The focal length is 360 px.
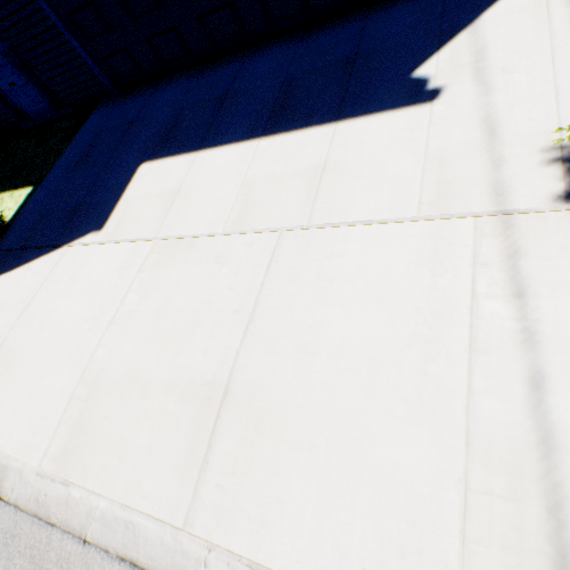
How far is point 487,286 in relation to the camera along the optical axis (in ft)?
10.0

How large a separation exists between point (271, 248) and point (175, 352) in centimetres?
162

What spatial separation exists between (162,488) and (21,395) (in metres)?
2.80

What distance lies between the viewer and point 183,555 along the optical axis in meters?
2.86

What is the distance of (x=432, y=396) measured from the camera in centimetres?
273

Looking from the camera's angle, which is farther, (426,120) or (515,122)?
(426,120)

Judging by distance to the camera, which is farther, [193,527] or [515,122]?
[515,122]

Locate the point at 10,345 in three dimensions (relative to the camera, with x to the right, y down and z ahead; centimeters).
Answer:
(-408, 91, 545)

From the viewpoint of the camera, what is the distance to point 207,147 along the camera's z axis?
636 cm

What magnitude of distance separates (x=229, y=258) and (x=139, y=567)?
3.20 meters

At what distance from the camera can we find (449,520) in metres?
2.29

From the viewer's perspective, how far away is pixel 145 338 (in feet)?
14.3

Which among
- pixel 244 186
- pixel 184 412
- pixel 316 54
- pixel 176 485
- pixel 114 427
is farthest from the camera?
pixel 316 54

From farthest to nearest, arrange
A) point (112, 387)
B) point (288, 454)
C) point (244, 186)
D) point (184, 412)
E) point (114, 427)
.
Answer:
point (244, 186) > point (112, 387) > point (114, 427) > point (184, 412) > point (288, 454)

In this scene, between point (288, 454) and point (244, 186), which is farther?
point (244, 186)

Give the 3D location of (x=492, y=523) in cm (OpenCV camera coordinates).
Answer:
(131, 151, 220)

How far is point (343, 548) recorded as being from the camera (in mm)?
2444

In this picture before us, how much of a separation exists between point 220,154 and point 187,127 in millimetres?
1526

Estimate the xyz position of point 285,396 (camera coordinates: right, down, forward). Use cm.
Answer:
(0, 101, 322)

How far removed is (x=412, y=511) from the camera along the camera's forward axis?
94.4 inches

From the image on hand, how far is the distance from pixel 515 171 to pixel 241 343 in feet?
10.5

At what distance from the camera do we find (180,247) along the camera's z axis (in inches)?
203

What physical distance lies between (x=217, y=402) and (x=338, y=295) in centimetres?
157
